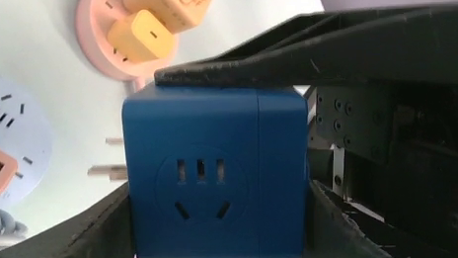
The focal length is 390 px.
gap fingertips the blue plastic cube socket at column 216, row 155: 28 mm
